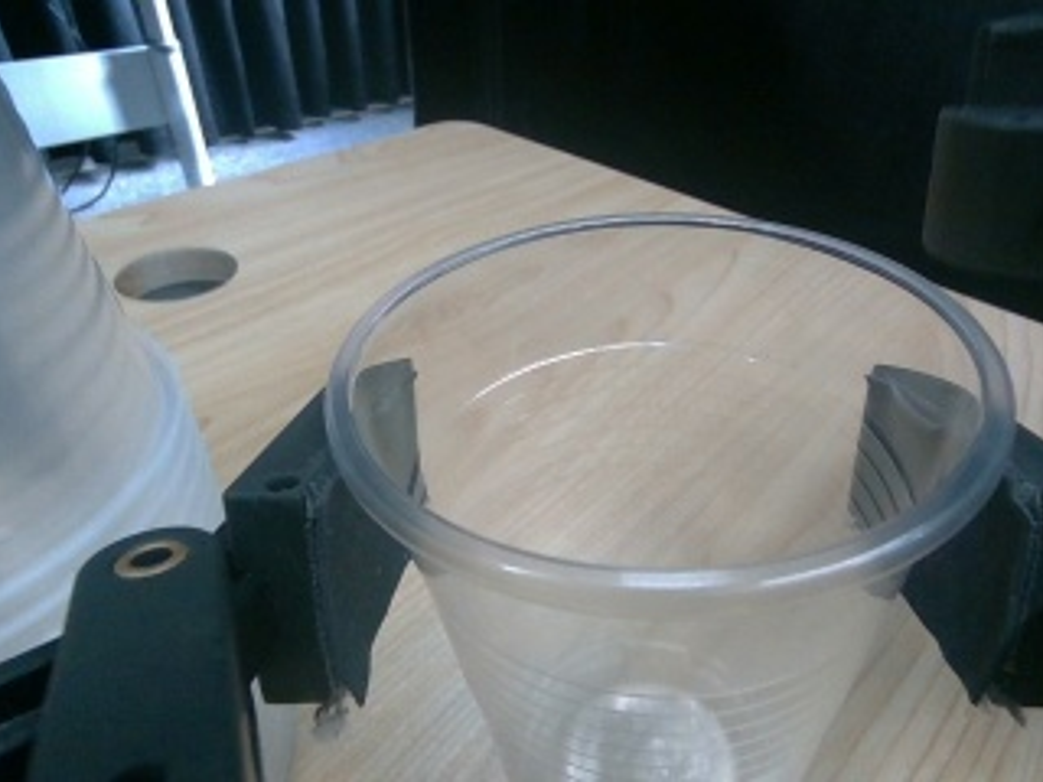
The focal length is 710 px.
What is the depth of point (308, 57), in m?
2.08
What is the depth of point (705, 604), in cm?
6.2
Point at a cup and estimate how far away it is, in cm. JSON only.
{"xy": [725, 610], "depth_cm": 6.2}
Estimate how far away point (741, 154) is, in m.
1.23
